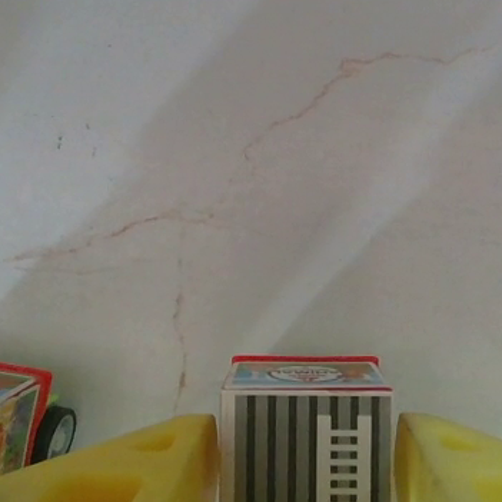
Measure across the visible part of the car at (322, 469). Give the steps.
Real span ≈ 2.5 cm
Opposite edges: (220, 469), (389, 469)
Apparent span = 389 - 220 = 169 px
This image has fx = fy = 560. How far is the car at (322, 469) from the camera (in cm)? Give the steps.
Distance = focal length * real span / apparent span = 560 * 2.5 / 169 = 8.3 cm
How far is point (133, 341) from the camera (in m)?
0.120
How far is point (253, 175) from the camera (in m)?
0.121
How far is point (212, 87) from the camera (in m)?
0.122
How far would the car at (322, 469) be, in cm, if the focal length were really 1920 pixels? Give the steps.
Distance = focal length * real span / apparent span = 1920 * 2.5 / 169 = 28.4 cm
